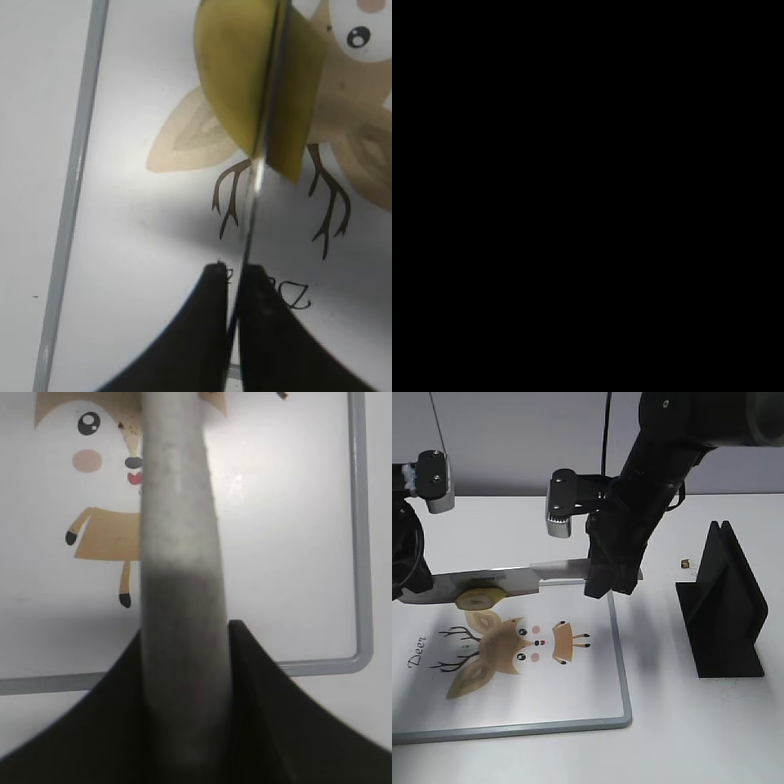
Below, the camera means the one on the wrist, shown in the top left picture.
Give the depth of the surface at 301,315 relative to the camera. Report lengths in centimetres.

21 centimetres

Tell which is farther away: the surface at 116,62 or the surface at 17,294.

The surface at 17,294

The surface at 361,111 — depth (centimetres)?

19 centimetres

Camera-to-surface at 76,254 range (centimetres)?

22 centimetres

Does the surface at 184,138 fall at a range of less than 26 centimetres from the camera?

Yep

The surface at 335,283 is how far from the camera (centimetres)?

21 centimetres

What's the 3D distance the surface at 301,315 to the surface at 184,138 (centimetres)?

11 centimetres

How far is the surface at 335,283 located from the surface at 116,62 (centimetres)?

15 centimetres

